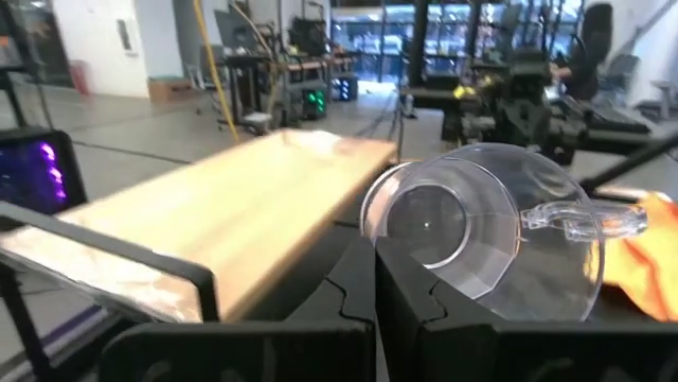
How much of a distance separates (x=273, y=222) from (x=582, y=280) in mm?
210

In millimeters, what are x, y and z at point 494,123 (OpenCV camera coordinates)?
(237, -110, 530)

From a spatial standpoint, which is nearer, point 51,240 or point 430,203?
point 430,203

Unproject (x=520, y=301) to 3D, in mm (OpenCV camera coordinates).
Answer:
(73, 44, 139)

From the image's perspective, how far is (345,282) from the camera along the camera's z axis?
0.239 feet

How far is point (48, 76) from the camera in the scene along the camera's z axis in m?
5.439

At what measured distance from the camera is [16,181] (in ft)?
5.762

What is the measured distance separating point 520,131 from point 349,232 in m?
0.296

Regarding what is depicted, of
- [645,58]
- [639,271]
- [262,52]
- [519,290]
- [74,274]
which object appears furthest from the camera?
[262,52]

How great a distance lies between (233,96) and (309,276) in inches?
200.03

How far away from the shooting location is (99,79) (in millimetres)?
5845

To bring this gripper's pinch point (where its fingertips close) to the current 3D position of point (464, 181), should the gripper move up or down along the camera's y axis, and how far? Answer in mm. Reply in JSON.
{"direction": "up", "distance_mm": 25}

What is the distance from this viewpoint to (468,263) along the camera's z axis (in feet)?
0.514

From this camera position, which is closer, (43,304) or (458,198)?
(458,198)

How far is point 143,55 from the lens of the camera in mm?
5713

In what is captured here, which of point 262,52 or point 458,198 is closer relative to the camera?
point 458,198

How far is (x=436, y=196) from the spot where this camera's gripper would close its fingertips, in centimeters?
6.5

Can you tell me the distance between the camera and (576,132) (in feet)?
1.646

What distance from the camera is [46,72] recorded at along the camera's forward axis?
5.403 metres

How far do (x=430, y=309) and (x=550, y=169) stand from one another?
0.360ft

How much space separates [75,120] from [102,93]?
153.8cm

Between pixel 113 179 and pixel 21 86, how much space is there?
0.975 m

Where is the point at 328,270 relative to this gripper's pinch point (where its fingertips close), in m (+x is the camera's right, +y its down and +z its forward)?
(-0.028, 0.084, 0.361)

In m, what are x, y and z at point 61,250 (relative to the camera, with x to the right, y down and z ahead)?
(-0.192, 0.039, 0.233)

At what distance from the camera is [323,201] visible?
320 mm

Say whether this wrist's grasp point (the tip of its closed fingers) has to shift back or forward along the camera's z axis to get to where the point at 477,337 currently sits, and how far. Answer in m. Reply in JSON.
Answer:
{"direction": "back", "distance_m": 0.068}

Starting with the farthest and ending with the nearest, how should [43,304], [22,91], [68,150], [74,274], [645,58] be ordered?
[645,58]
[22,91]
[68,150]
[43,304]
[74,274]
